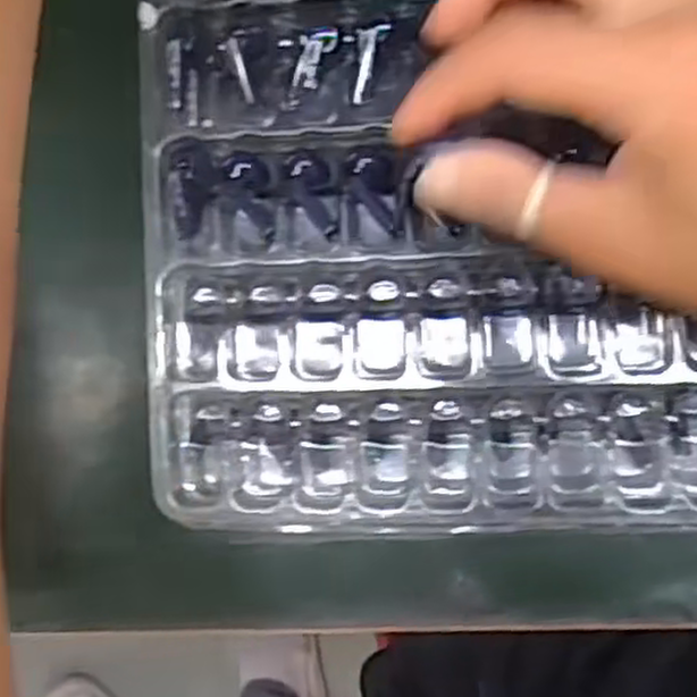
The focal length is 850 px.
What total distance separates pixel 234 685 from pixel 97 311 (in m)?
0.840

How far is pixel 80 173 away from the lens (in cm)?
43.0

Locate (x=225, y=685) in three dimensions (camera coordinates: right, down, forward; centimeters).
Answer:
(-16.5, 45.3, 111.9)

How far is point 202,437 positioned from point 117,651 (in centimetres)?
91.1

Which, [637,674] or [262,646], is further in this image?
[262,646]

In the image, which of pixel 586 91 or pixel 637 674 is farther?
pixel 637 674

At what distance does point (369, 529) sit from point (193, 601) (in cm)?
11.2

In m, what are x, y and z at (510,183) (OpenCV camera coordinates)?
(0.045, -0.045, 0.236)

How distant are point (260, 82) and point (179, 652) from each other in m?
0.975

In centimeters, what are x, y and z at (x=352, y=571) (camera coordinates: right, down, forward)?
(0.2, 10.1, 37.8)

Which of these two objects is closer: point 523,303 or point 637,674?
point 523,303

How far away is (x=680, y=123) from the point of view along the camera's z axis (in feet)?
0.689

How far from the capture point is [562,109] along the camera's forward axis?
22.2 cm

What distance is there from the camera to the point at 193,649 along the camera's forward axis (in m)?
1.136

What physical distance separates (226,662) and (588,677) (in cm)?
80.5

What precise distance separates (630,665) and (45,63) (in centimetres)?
40.9

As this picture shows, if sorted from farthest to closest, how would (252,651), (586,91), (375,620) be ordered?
(252,651)
(375,620)
(586,91)

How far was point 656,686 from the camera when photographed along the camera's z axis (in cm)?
41.6

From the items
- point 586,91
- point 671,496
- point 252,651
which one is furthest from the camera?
point 252,651

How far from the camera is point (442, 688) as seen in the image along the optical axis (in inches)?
17.45

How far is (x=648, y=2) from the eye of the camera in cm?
21.9

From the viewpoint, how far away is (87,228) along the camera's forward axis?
435mm

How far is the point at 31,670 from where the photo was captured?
1.132 metres
